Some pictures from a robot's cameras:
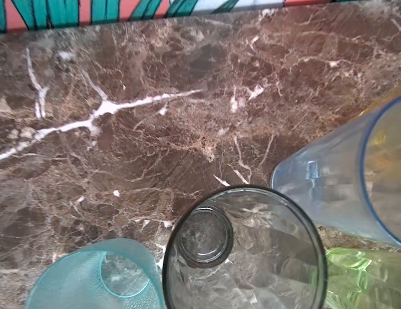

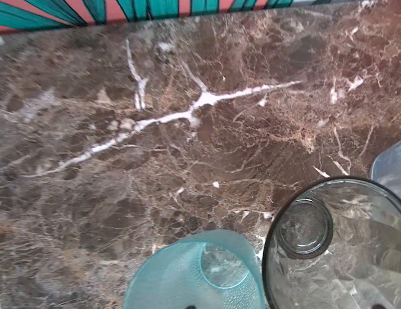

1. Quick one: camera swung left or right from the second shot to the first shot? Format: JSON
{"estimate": "right"}
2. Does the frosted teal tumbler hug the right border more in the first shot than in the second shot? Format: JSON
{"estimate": "no"}
